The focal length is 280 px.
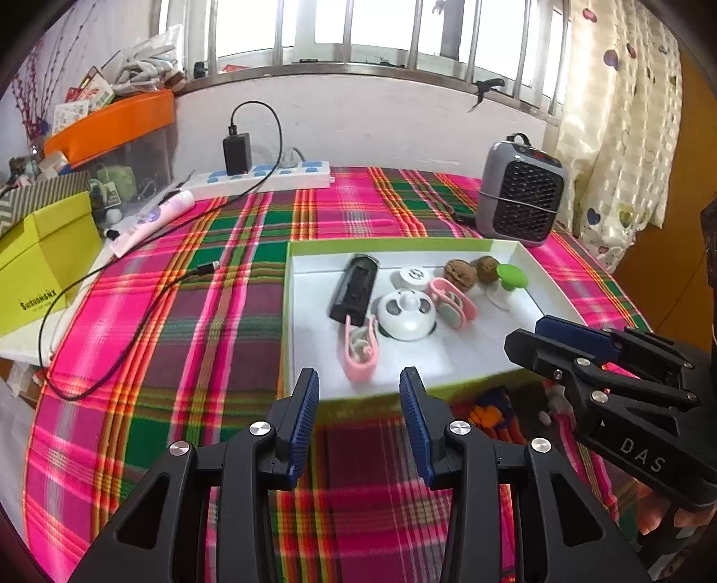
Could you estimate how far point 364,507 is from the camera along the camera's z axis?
0.393ft

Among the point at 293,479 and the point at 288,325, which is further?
the point at 288,325

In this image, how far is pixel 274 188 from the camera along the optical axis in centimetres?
38.9

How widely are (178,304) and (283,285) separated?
103 millimetres

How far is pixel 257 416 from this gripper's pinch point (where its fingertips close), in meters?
0.075

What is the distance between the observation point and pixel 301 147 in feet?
1.671

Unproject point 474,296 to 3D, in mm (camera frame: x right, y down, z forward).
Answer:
(110, -8, 243)

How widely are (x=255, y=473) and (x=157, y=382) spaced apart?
15.5 centimetres

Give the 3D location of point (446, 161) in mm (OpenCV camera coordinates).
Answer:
(207, -336, 564)

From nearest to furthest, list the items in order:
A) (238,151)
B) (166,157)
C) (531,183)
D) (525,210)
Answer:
(531,183)
(525,210)
(238,151)
(166,157)

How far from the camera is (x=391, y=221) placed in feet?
1.080

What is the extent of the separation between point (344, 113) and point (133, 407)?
1.936 feet

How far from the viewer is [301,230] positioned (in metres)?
0.305

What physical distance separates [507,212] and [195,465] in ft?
1.173

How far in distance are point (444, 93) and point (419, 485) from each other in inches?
26.15

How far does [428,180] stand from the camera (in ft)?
1.563

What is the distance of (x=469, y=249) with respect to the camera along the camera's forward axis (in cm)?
26.0

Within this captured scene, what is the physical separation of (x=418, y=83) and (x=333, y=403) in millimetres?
613

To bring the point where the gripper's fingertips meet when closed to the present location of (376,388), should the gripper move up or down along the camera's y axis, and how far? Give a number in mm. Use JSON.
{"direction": "down", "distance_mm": 20}

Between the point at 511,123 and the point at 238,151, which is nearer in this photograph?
the point at 238,151

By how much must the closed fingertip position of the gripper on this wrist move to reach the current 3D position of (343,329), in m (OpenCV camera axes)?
(-0.011, -0.016, 0.075)

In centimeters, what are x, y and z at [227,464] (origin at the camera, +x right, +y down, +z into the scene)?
(-3.7, 4.5, 6.2)

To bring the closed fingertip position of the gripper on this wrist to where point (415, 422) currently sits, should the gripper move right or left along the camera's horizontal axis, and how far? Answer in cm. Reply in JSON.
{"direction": "right", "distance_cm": 1.9}

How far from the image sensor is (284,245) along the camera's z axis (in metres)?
0.280

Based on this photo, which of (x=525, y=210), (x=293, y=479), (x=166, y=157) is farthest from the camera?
(x=166, y=157)

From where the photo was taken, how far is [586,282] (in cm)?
28.7
